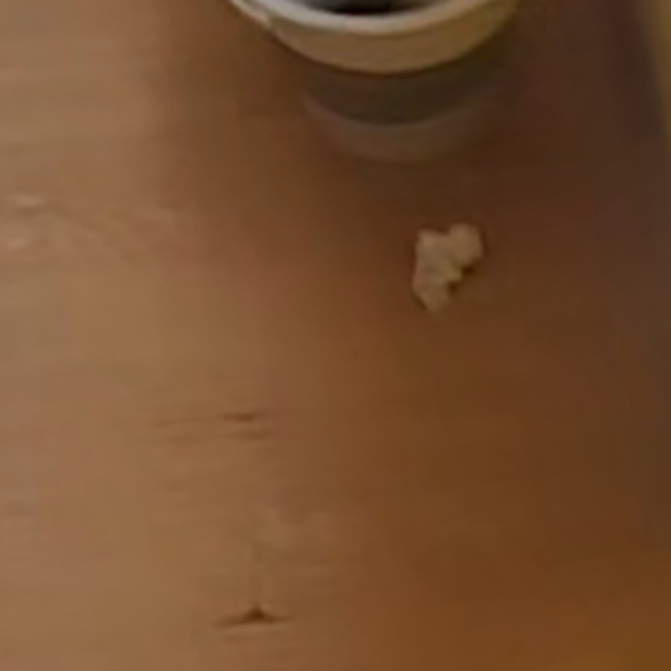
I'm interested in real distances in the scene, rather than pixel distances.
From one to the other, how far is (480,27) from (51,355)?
0.443 metres

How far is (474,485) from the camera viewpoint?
1.390 metres

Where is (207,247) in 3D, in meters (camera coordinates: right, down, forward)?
(-0.109, -0.076, 1.527)

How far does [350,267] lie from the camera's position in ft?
4.908

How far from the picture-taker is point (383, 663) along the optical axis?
1356 mm

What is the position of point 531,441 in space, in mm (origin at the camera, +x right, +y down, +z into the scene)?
(157, 85, 1395)

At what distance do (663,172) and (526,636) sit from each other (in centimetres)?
41.3

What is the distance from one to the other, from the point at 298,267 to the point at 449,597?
32.0 centimetres

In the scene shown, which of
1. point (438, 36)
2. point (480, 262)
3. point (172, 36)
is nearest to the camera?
point (438, 36)

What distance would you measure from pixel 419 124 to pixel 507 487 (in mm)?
353

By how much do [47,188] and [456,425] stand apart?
0.440m

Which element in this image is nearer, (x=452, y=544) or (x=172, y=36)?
(x=452, y=544)

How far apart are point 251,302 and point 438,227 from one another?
0.563 feet

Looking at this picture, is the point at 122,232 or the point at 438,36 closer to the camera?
the point at 438,36

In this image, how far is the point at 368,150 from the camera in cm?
155.5

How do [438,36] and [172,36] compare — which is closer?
[438,36]

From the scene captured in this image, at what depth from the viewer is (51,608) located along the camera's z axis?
4.532ft

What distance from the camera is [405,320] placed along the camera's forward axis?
4.806 ft

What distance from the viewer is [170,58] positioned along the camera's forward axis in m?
1.662

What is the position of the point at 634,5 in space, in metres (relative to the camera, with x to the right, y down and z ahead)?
(0.280, -0.310, 1.613)

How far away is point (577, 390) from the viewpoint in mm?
1409

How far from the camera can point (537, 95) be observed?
150.8 centimetres

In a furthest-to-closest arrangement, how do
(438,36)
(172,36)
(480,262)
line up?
1. (172,36)
2. (480,262)
3. (438,36)
